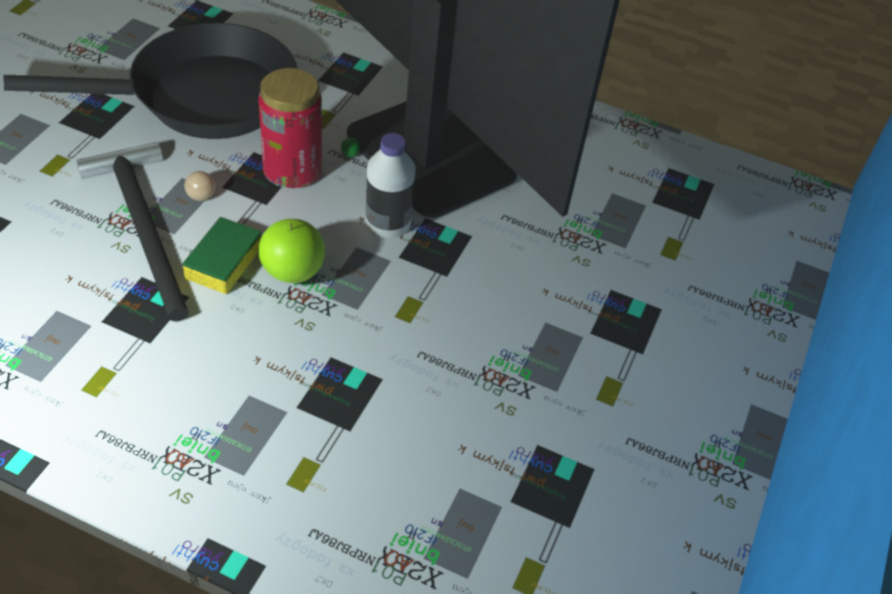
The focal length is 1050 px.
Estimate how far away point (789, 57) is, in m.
3.225
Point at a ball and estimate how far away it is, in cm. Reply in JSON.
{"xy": [350, 148], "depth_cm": 148.1}
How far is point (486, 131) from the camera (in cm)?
136.4
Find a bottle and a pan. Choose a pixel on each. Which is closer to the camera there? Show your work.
Bottle: pixel (389, 188), depth: about 133.6 cm
Pan: pixel (189, 78), depth: about 157.8 cm
Compare the depths: 133.6 < 157.8
Closer: bottle
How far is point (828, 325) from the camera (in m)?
1.245
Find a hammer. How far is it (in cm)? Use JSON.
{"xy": [140, 216], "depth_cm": 135.8}
